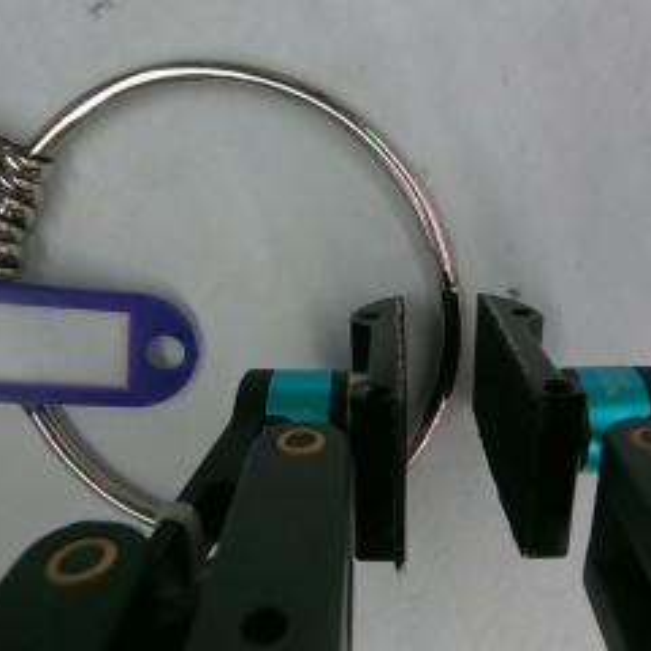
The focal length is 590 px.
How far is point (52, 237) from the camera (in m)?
0.11
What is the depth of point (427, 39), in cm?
9.8
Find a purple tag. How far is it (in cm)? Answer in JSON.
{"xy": [36, 340], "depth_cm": 10.3}
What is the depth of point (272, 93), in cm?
10.0
